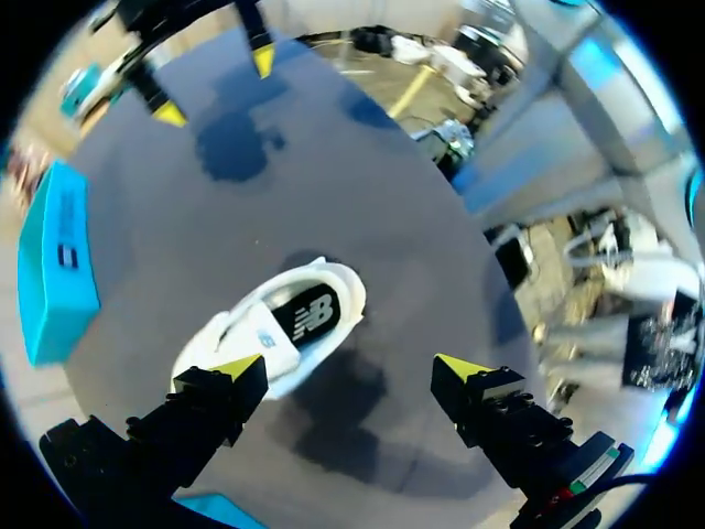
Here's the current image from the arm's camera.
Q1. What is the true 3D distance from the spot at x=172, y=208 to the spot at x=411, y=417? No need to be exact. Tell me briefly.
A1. About 19 inches.

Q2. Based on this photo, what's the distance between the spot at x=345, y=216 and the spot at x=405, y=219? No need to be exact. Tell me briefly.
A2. My estimate is 3 inches.

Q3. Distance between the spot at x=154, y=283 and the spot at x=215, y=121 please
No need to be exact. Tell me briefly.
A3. roughly 12 inches

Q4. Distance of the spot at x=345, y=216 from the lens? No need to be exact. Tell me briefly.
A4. Maybe 12 inches.

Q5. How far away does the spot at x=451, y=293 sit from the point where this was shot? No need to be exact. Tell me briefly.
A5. 13 inches.

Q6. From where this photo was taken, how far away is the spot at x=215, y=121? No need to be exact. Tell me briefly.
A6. Somewhere near 12 inches.

